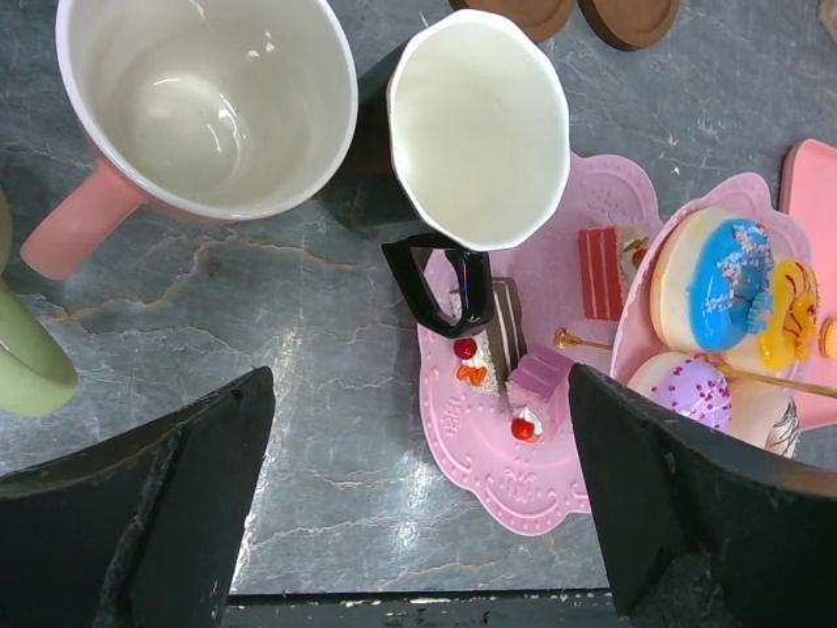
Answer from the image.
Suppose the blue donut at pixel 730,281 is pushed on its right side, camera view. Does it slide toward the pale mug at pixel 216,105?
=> yes
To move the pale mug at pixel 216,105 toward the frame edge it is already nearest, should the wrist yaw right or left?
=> right
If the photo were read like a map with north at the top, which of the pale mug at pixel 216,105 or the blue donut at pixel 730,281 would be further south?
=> the blue donut
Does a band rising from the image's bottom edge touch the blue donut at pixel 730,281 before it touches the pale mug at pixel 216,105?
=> yes
